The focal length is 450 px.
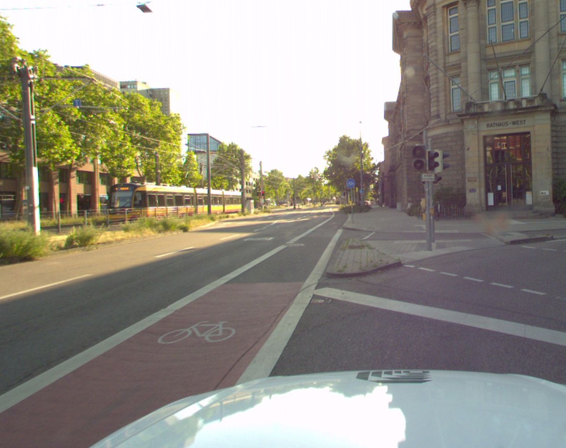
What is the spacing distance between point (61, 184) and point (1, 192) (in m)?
10.5

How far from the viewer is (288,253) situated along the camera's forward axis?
45.2 ft

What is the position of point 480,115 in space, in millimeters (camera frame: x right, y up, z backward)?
(12882, 6991, -26910)

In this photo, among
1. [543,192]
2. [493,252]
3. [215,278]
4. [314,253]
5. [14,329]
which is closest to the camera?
[14,329]

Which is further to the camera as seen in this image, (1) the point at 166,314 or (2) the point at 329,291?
(2) the point at 329,291

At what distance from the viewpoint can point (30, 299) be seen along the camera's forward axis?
8.57 meters

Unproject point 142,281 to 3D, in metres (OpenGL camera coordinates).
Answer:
(-2.65, -1.10, -9.93)

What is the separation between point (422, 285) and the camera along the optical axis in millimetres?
7679

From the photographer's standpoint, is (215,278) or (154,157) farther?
(154,157)

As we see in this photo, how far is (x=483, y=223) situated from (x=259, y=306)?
68.6 ft

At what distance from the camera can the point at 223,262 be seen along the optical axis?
12347mm

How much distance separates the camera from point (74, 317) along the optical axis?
704 centimetres

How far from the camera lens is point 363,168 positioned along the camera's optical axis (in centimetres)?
7071

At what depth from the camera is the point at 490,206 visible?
1096 inches

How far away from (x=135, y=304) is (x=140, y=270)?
12.9 ft

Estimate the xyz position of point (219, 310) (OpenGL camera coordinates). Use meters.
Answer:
(-0.80, -1.20, -6.78)

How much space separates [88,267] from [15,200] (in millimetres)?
59840

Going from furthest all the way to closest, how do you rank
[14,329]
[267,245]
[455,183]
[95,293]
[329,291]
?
[455,183], [267,245], [95,293], [329,291], [14,329]

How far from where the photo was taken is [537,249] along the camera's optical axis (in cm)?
1151

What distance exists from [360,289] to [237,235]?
49.3 ft

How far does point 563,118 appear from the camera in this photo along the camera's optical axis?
25357 mm

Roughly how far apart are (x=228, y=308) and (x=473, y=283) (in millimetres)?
4219

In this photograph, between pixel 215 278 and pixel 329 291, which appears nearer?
pixel 329 291
